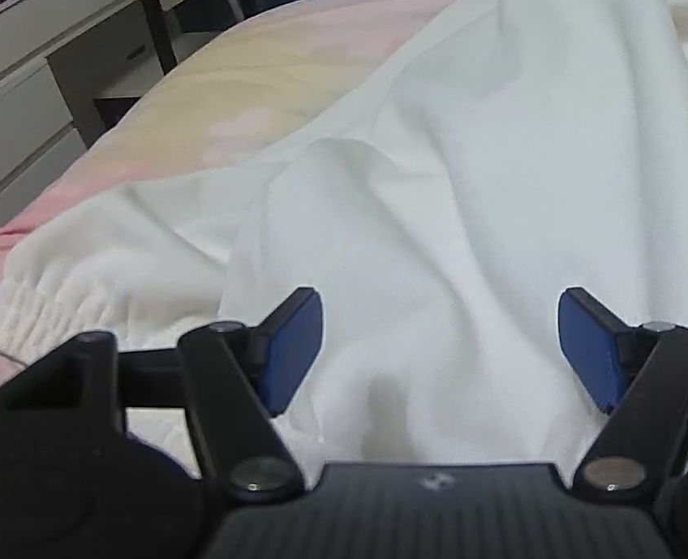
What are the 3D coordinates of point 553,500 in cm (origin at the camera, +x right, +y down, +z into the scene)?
(2.0, 2.3, 5.6)

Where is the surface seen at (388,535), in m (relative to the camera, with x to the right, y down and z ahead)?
(0.003, 0.025, 0.055)

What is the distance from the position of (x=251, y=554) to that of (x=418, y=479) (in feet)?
0.06

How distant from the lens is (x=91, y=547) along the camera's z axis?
0.169 feet

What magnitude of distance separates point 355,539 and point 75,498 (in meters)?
0.03

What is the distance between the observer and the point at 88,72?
4.423 feet

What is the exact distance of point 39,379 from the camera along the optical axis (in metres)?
0.08

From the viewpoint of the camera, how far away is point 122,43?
1419 mm

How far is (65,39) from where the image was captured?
1.26 meters

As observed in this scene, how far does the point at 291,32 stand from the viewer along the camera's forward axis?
0.58 m

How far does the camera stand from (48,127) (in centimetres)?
126.3

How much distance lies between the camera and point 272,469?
0.06 metres

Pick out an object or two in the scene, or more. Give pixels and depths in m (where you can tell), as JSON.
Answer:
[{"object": "sweater", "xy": [512, 141]}, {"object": "grey dresser", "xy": [1, 92], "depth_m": 1.139}]
